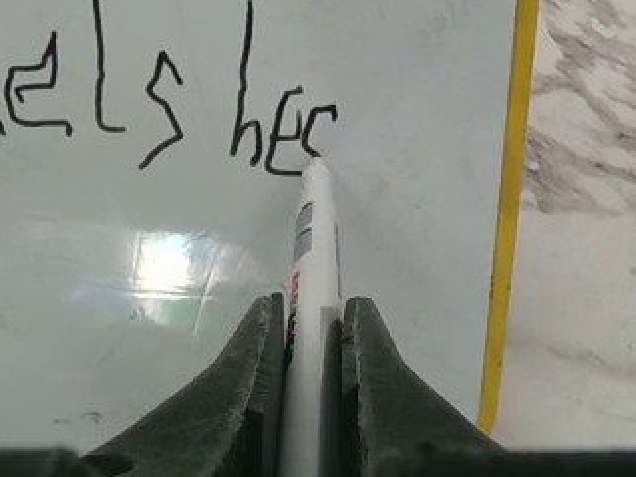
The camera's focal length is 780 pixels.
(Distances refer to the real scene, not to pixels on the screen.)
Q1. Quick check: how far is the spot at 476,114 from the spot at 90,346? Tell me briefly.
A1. roughly 13.5cm

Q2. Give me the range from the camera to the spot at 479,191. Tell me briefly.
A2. Estimated at 22.1cm.

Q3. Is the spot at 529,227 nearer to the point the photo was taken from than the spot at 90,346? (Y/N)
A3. N

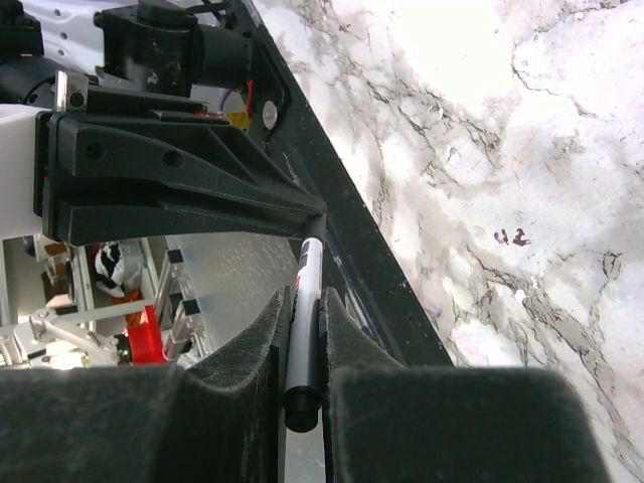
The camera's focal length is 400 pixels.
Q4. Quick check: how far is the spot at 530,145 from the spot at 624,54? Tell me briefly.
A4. roughly 5.4cm

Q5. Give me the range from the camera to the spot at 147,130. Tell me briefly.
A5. Estimated at 18.8cm.

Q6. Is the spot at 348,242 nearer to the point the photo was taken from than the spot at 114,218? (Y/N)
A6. N

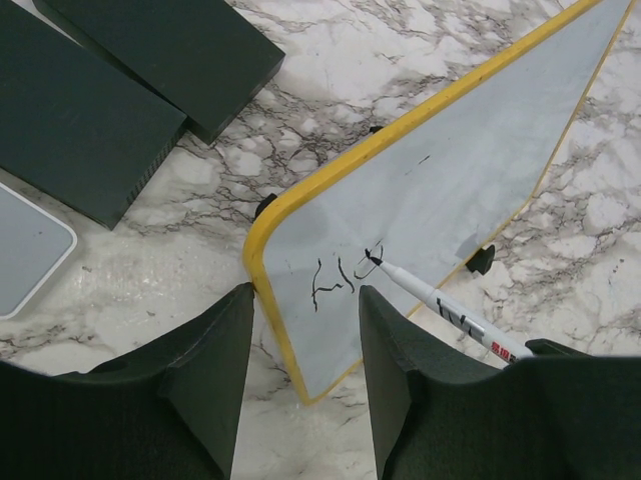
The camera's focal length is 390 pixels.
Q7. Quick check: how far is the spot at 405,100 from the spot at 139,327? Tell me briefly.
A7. roughly 31.5cm

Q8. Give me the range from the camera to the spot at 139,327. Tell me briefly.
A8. Estimated at 27.8cm.

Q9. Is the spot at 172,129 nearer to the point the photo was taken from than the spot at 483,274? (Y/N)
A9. Y

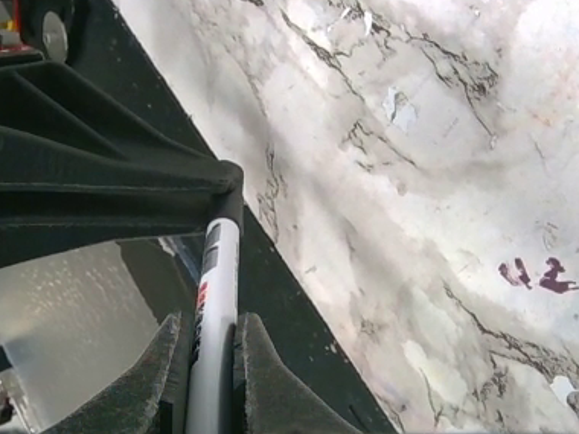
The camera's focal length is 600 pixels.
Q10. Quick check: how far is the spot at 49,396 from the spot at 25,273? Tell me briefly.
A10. roughly 13.9cm

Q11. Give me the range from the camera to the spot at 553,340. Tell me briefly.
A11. Estimated at 17.4cm.

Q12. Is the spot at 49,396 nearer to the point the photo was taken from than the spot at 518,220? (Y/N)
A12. N

